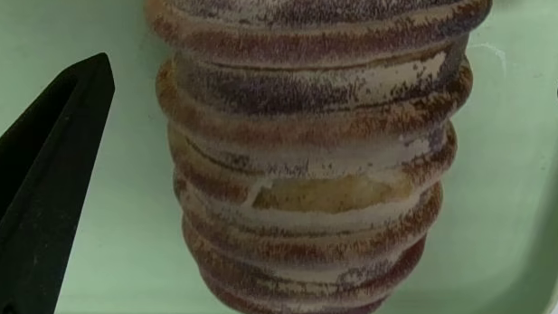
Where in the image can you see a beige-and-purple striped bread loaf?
(314, 45)

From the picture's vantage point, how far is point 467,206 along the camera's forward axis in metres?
0.18

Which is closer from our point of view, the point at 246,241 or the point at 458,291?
the point at 246,241

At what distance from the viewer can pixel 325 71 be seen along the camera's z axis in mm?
105

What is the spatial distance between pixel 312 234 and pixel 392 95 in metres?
0.04

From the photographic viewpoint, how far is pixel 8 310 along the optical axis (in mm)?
75

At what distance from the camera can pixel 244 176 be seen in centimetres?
12.3

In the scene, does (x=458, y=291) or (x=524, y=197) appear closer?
(x=524, y=197)

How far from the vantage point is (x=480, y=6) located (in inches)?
4.25

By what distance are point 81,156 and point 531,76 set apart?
11.4cm

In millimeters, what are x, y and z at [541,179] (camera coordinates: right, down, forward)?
(77, 6, 173)

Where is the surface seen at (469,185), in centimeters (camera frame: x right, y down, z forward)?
(5.7, 0.8, 17.5)

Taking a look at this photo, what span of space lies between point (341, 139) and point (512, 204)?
91mm

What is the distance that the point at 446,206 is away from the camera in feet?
0.59

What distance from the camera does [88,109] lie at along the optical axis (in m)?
0.10

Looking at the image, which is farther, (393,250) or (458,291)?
(458,291)

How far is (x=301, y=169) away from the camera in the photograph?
0.388 feet
